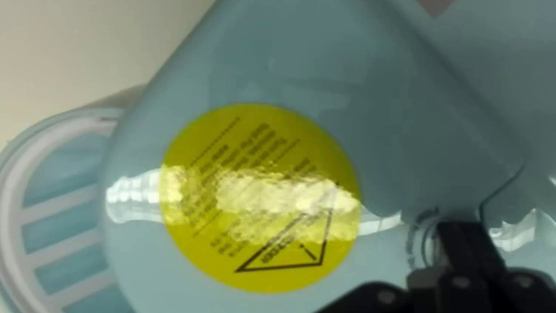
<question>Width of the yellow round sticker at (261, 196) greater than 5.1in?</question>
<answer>no</answer>
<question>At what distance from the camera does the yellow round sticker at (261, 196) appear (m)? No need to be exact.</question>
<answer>It's about 0.17m away.</answer>
